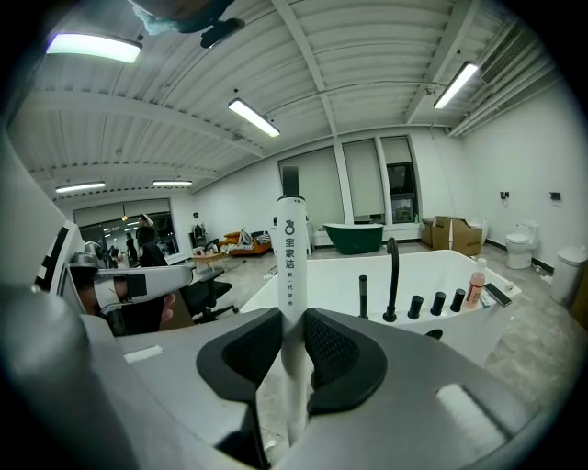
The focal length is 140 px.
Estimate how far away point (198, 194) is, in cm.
451.9
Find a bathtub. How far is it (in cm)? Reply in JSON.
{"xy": [350, 239], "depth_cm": 246.6}
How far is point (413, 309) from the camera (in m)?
0.35
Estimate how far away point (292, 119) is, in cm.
214.4
